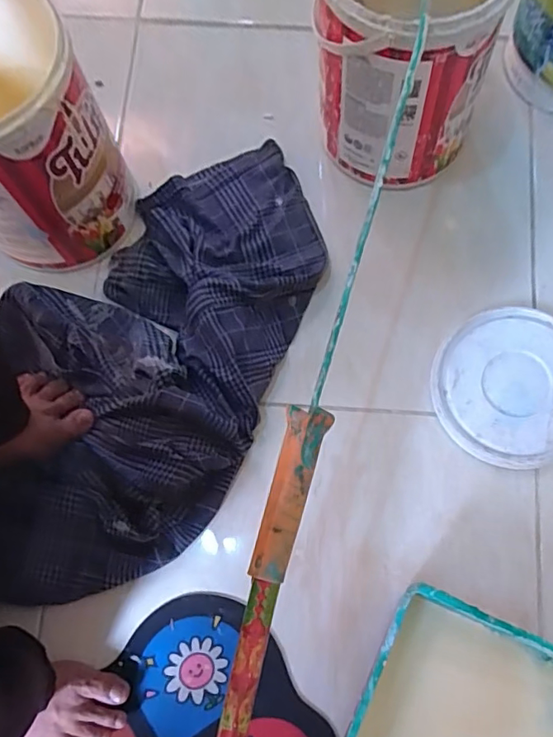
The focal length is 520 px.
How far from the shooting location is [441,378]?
1.813 ft

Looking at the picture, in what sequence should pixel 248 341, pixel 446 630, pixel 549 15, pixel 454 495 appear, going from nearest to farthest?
1. pixel 446 630
2. pixel 454 495
3. pixel 248 341
4. pixel 549 15

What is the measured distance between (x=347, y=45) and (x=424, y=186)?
18.1 cm

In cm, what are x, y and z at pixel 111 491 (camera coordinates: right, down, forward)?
(-15.9, 12.7, 51.0)

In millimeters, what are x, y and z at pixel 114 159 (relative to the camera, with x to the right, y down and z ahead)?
(-164, -206, 619)

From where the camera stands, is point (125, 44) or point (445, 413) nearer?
point (445, 413)

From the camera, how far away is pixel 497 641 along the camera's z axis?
16.79 inches

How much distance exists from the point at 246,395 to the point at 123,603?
0.243 m

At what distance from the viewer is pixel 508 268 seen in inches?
23.52

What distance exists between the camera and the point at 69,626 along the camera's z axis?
491 millimetres

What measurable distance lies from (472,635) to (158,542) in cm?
31.8

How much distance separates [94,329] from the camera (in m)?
0.586

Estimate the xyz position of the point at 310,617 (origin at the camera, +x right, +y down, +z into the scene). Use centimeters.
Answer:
(3.5, 25.1, 47.3)

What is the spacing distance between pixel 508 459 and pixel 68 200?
513mm

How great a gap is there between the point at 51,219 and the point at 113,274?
0.080 metres

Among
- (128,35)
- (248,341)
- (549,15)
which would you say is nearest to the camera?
(248,341)

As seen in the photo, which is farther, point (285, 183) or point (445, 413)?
point (285, 183)

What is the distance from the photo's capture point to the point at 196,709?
17.68 inches

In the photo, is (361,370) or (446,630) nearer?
(446,630)

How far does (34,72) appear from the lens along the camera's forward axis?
2.069 feet

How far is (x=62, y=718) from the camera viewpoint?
0.439m

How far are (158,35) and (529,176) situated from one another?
50.9 cm

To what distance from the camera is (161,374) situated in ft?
1.695
